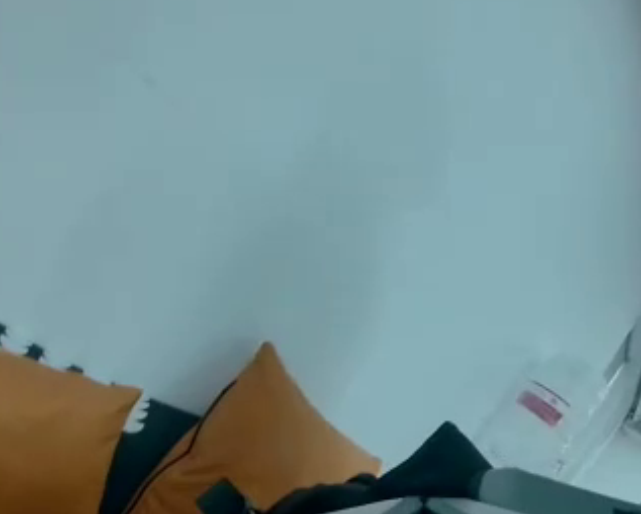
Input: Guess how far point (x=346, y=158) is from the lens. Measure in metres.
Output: It's 0.504 metres away.
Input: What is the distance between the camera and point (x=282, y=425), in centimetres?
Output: The camera is 43.9 centimetres from point (x=282, y=425).
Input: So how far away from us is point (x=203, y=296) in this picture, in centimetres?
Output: 47.1 centimetres, roughly.
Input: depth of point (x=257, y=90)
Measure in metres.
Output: The depth is 0.437 metres.
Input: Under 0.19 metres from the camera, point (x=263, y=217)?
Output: No.
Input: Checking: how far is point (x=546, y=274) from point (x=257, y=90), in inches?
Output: Roughly 35.5 inches.
